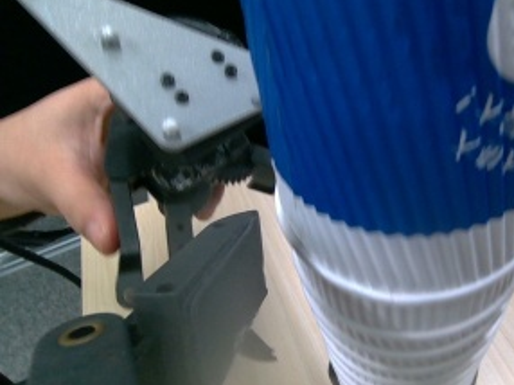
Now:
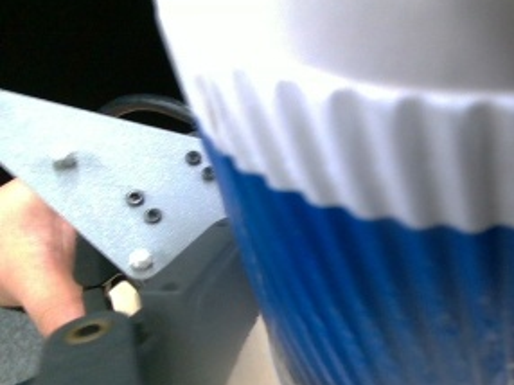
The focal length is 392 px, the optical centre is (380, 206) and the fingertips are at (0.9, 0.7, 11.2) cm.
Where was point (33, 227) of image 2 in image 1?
[64, 136]
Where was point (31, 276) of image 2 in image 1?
[61, 177]
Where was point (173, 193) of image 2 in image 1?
[200, 83]
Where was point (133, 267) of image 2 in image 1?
[165, 134]
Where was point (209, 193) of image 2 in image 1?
[229, 88]
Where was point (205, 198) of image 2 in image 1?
[226, 92]
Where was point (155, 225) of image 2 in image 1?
[184, 106]
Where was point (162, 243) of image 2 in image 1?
[189, 121]
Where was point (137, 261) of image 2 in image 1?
[168, 128]
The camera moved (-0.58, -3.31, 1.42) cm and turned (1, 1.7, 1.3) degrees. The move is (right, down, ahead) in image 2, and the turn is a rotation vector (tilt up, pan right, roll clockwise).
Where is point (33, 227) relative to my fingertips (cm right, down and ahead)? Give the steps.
Same point in image 1: (64, 136)
Lens distortion: small
Corrected for the turn = (64, 136) rotated by (-1, -1.7, -1.3) degrees = (44, 149)
Disparity in y = 149 − 227 = -78 px
Pixels from centre = 149 − 206 = -57 px
Depth = (focal length × move down − pixels from centre × move ahead) / disparity = (392 × (-3.31) − (-57) × 1.42) / (-78) = (-1297.52 − (-80.94)) / (-78) = -1216.58 / (-78) = 15.6 cm
Right of the camera ≈ -14.0 cm
Down from the camera ≈ 0.9 cm
Offset = (right, down, depth) − fingertips = (-14.0, 0.9, 15.6) − (0.9, 0.7, 11.2) = (-14.9, 0.2, 4.4) cm
Would closing now pinch that exact spot? no
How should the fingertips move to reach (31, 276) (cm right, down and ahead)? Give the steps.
Same point in image 1: (61, 177)
Lens distortion: small
Corrected for the turn = (61, 177) rotated by (-1, -1.7, -1.3) degrees = (41, 191)
Disparity in y = 191 − 276 = -85 px
Pixels from centre = 191 − 206 = -15 px
Depth = (focal length × move down − pixels from centre × move ahead) / disparity = (392 × (-3.31) − (-15) × 1.42) / (-85) = (-1297.52 − (-21.3)) / (-85) = -1276.22 / (-85) = 15.0 cm
Right of the camera ≈ -13.5 cm
Down from the camera ≈ 2.7 cm
Offset = (right, down, depth) − fingertips = (-13.5, 2.7, 15.0) − (0.9, 0.7, 11.2) = (-14.4, 2.0, 3.8) cm
Would closing now pinch that exact spot? no
